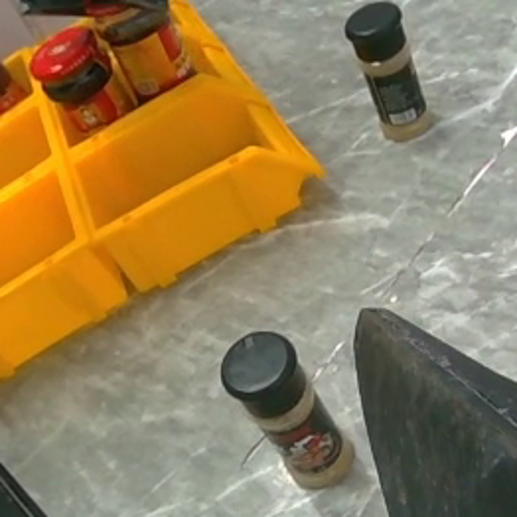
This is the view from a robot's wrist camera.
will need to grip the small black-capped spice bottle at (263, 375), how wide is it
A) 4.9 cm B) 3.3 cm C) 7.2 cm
B
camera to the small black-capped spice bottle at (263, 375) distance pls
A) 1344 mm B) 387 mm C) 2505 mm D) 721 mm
B
